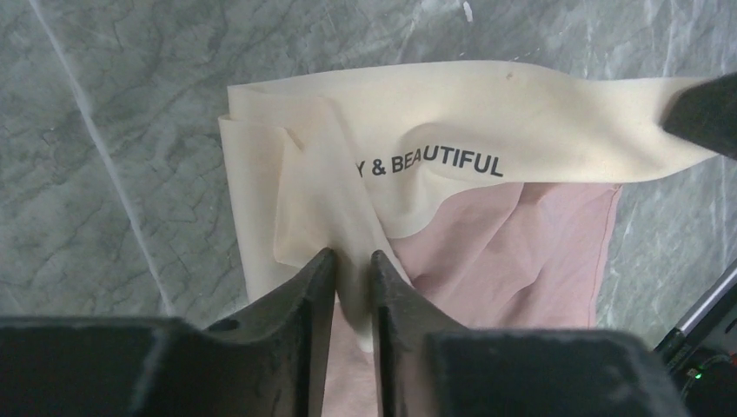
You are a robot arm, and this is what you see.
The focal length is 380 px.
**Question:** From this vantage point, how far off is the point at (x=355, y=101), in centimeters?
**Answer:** 14.3 centimeters.

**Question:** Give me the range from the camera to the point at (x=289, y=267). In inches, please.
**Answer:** The point at (x=289, y=267) sits about 5.9 inches away.

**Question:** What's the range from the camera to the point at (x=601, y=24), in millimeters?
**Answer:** Roughly 195 millimeters from the viewpoint.

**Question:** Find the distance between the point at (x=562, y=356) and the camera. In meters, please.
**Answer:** Its depth is about 0.032 meters.

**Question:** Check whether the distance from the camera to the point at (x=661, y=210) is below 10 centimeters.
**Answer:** No

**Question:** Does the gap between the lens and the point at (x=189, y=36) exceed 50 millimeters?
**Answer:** Yes

